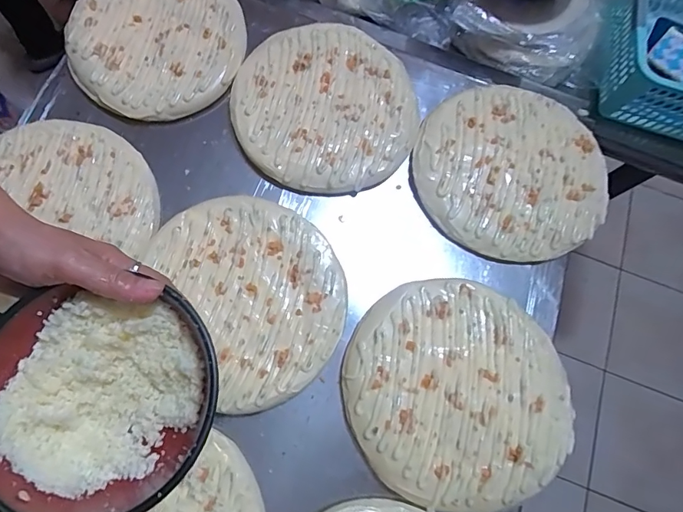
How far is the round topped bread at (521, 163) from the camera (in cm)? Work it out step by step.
Endpoints: (410, 173), (607, 173)
True span ≈ 20.9 cm
Span in pixels = 607 − 410 = 197 px
Focal length ≈ 450 px
Depth = focal length × true span / span in pixels = 450 × 20.9 / 197 = 47.7 cm
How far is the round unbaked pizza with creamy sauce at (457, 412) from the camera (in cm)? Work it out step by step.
Endpoints: (457, 279), (457, 511)
True span ≈ 21.3 cm
Span in pixels = 511 − 279 = 232 px
Depth = focal length × true span / span in pixels = 450 × 21.3 / 232 = 41.3 cm
